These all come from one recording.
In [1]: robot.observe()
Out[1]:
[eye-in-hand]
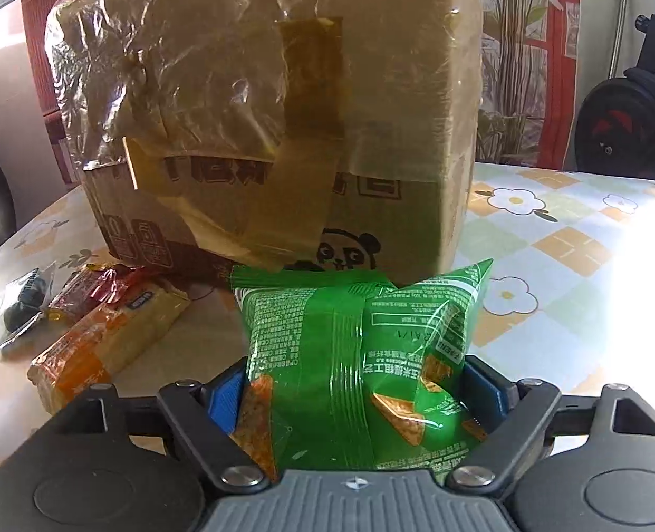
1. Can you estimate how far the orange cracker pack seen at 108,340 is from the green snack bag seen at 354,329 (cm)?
17.1 centimeters
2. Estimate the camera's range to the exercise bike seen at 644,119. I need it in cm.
76.3 centimeters
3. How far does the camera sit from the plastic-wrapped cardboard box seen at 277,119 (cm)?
17.1 centimeters
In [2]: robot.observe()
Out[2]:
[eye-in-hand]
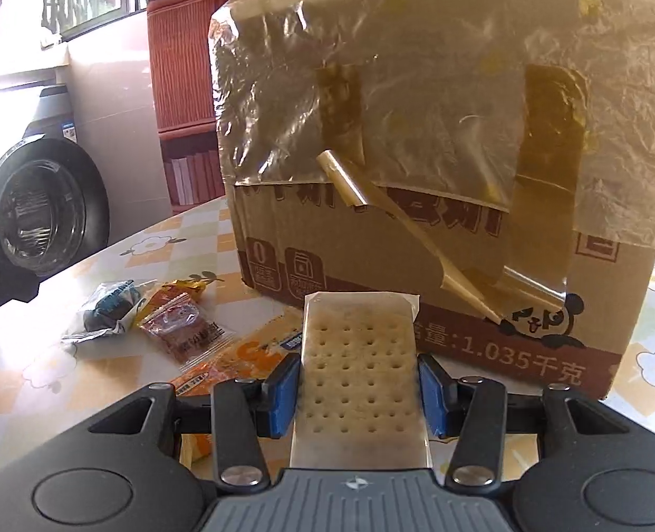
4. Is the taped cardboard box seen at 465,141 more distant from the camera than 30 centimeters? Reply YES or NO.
NO
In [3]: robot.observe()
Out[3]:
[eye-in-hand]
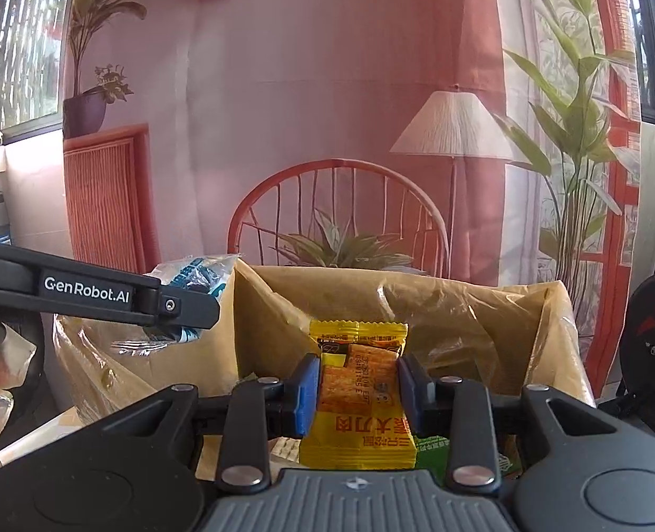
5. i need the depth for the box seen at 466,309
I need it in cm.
26.2 centimeters
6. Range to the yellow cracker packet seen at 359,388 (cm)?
12.6 centimeters
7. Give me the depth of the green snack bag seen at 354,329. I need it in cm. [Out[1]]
11.3 centimeters
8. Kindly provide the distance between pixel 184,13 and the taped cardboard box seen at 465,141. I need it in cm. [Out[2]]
71.6 centimeters
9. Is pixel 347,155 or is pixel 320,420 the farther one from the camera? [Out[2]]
pixel 347,155
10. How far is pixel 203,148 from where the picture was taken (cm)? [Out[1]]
19.9 centimeters
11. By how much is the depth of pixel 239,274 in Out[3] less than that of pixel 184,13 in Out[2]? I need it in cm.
24.9 centimeters
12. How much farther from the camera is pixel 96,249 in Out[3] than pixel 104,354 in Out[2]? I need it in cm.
39.9 centimeters
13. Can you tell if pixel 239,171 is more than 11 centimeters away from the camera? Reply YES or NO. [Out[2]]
YES
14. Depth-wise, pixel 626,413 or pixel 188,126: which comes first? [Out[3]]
pixel 188,126
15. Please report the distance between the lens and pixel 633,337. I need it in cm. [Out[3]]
94.3 centimeters
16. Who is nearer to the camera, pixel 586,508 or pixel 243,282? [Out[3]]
pixel 586,508
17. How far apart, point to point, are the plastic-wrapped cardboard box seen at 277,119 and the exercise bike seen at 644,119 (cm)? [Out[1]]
111.7 centimeters
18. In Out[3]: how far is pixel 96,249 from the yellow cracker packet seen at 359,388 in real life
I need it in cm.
70.6 centimeters
